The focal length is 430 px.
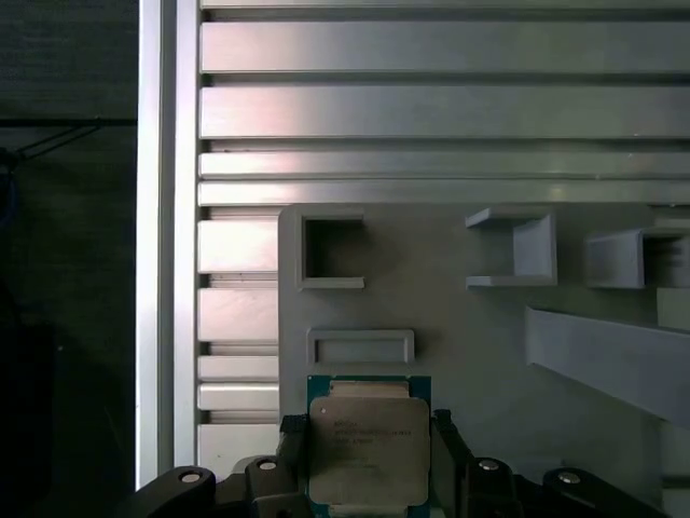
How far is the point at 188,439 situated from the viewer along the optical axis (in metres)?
0.249

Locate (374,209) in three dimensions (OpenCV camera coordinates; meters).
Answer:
(0.018, -0.031, 0.247)

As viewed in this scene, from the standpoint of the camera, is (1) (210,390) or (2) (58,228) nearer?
(1) (210,390)

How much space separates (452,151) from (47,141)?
3.663 ft

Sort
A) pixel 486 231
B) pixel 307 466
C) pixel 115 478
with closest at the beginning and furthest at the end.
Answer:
pixel 307 466
pixel 486 231
pixel 115 478

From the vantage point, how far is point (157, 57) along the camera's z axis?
254 mm

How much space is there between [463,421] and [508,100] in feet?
0.622

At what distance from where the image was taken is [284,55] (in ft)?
0.838

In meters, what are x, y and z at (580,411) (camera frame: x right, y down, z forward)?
(0.136, 0.085, 0.243)

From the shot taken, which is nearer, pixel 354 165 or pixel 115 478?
pixel 354 165

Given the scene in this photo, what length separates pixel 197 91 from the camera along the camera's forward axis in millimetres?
255

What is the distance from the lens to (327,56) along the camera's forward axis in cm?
25.5

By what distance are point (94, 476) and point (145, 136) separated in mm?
1174

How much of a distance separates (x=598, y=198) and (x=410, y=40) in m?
0.147

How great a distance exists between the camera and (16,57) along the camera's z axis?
1.137 meters

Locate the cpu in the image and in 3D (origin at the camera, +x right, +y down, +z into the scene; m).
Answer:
(367, 445), at (0.008, 0.064, 0.150)

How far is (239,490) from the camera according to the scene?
0.356ft

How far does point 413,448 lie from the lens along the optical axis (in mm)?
150
